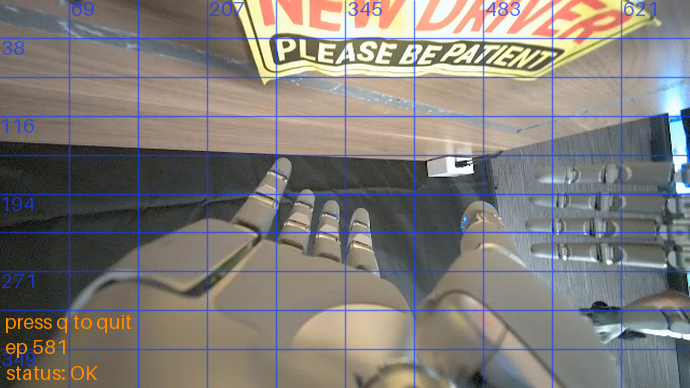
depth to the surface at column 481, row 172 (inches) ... 34.5
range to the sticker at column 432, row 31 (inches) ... 6.4
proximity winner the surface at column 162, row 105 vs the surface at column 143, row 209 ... surface at column 162, row 105
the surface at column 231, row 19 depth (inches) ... 5.6
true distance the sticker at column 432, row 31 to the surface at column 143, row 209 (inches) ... 16.7
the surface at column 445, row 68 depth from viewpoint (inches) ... 8.4
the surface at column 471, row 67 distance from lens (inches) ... 8.5
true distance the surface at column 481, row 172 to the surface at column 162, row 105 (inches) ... 36.4
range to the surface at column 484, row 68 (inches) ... 8.6
